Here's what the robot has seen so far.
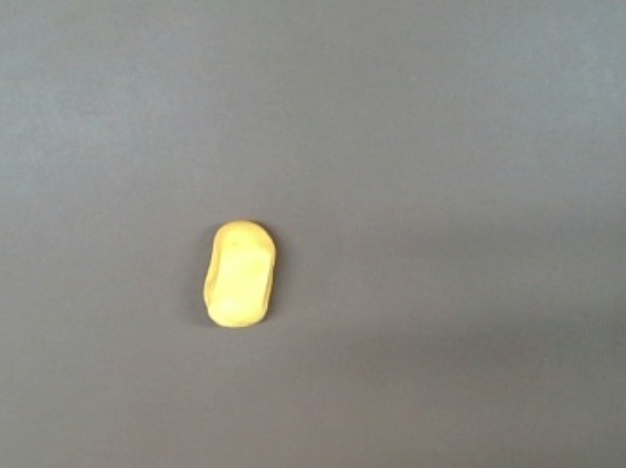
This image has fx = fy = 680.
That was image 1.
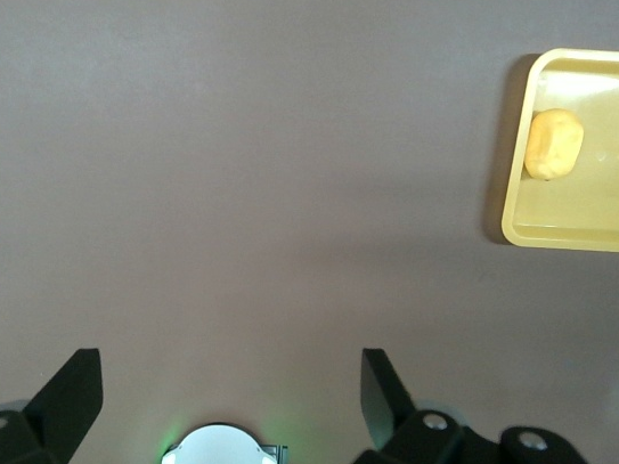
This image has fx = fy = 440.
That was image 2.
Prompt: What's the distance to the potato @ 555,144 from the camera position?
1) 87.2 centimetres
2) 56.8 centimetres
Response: 2)

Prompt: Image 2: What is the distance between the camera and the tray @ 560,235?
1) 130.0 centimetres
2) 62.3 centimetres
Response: 2)

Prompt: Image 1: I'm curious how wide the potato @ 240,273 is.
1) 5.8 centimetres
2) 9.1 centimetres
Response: 1)

